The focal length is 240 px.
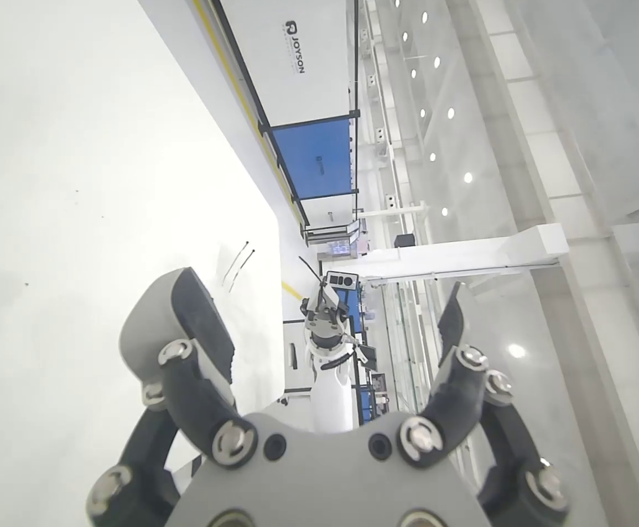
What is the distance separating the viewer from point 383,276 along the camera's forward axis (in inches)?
137.95

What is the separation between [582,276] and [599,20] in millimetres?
2591

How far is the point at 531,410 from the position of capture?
10.049 ft

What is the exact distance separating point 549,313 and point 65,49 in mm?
4074

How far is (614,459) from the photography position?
2372mm

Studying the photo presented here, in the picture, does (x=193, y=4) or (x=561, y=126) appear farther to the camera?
(x=561, y=126)

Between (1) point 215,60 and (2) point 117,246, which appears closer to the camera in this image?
(2) point 117,246

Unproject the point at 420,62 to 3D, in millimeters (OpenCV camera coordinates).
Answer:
(1940, -3855, 4572)

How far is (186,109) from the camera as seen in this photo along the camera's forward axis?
384 mm

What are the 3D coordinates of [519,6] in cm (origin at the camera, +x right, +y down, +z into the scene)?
(262.8, -338.5, 311.6)

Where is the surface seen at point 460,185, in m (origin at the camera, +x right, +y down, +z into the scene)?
(2.358, -1.309, 4.034)

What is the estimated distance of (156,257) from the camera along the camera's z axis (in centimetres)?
31.7

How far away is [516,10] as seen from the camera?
3.145 meters

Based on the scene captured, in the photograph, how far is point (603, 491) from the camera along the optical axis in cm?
246.7

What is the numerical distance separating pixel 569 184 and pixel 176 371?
404.7cm

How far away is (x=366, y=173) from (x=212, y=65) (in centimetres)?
362.6

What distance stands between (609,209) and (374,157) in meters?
3.284

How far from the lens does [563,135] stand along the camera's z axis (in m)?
2.846

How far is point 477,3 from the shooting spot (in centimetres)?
334.3

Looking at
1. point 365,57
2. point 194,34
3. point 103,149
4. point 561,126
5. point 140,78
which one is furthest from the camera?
point 365,57

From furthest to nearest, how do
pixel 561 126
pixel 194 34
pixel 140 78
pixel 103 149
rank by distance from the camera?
pixel 561 126, pixel 194 34, pixel 140 78, pixel 103 149

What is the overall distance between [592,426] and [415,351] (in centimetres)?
227.9

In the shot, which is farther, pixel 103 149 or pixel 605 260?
pixel 605 260
